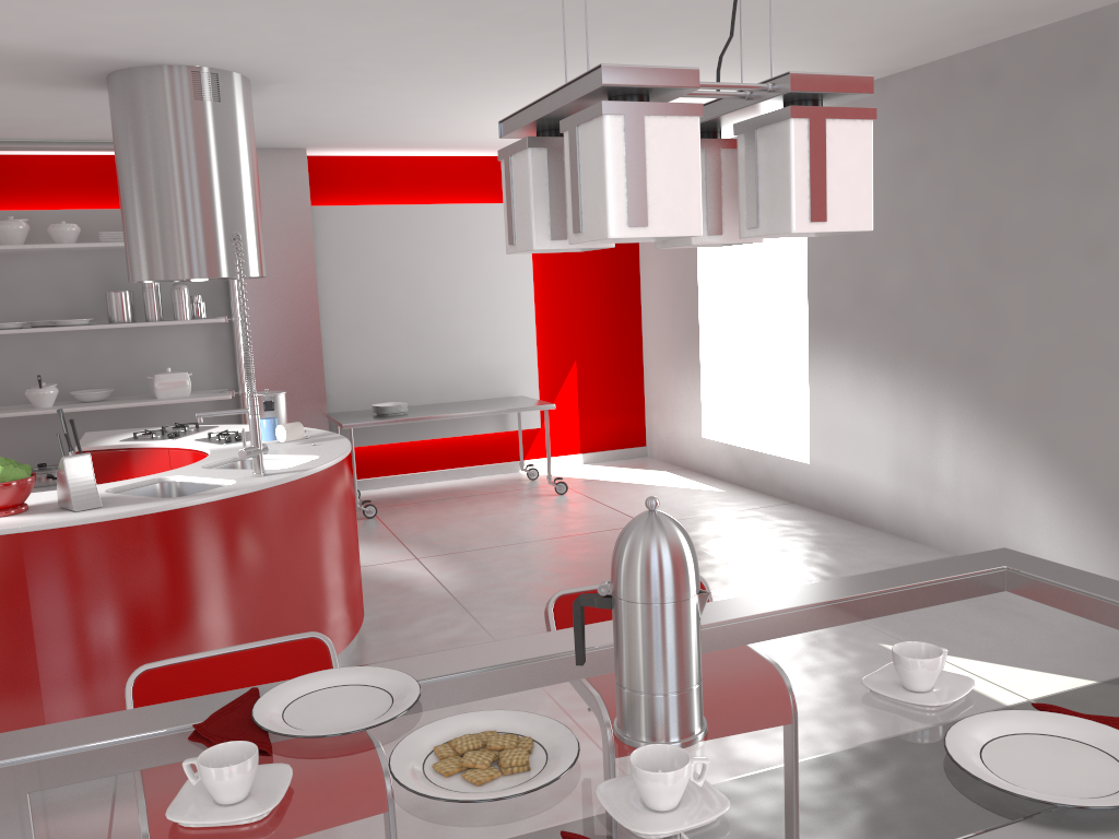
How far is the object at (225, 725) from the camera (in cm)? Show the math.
Edges: (188, 738), (269, 738)
Physical size ≈ 10.2 cm
Apparent size = 269 − 188 = 81 px
Focal length ≈ 970 px
Depth = focal length × physical size / apparent size = 970 × 10.2 / 81 = 122.1 cm
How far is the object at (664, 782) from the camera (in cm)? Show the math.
Edges: (630, 772), (707, 772)
Physical size ≈ 7.8 cm
Apparent size = 707 − 630 = 77 px
Depth = focal length × physical size / apparent size = 970 × 7.8 / 77 = 98.3 cm
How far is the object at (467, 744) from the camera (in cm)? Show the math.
Edges: (452, 748), (486, 736)
Physical size ≈ 4.1 cm
Apparent size = √((486 − 452)² + (748 − 736)²) = 36 px
Depth = focal length × physical size / apparent size = 970 × 4.1 / 36 = 110.5 cm
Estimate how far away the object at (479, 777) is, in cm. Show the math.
Edges: (464, 779), (502, 774)
Physical size ≈ 4.2 cm
Apparent size = √((502 − 464)² + (779 − 774)²) = 38 px
Depth = focal length × physical size / apparent size = 970 × 4.2 / 38 = 107.2 cm
